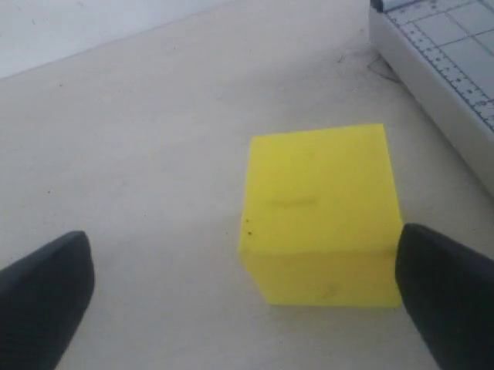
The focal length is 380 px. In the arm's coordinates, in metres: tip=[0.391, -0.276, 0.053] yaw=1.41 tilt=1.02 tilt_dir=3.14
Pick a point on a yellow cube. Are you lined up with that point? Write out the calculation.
Yellow cube: at (320, 212)
Going straight down, the gripper lands at: (289, 332)
Offset right in the picture ≈ 0.024 m
Offset up in the picture ≈ 0.028 m
Picture right, in the arm's axes = (cos(yaw), sin(yaw)) = (cos(1.41), sin(1.41)) = (0.160, 0.987)
Picture up, in the arm's axes = (-sin(yaw), cos(yaw)) = (-0.987, 0.160)
Move = offset right × picture right + offset up × picture up = 0.024 × (0.160, 0.987) + 0.028 × (-0.987, 0.160) = (-0.024, 0.028) m
Target = tip + move = (0.391, -0.276) + (-0.024, 0.028) = (0.367, -0.248) m
Distance to move = √((-0.024)² + 0.028²) = 0.037 m
Lined up (within 0.02 m)? 0.037 ≥ 0.02, so no
